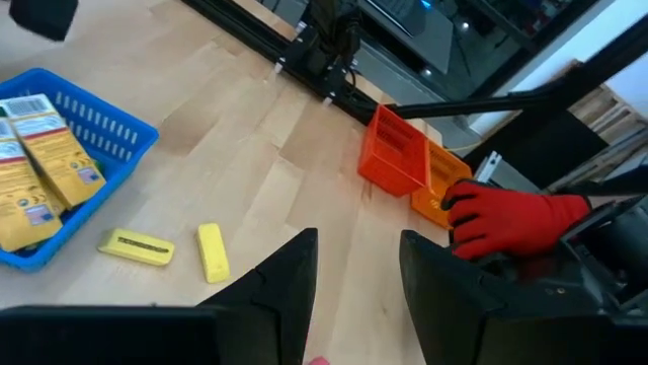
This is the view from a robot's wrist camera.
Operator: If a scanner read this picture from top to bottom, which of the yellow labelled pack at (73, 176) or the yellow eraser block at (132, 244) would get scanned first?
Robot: the yellow labelled pack
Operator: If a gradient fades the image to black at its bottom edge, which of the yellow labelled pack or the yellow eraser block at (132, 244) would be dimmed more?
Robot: the yellow eraser block
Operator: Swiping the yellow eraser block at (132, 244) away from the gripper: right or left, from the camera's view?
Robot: left
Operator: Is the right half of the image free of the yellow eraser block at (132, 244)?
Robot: yes
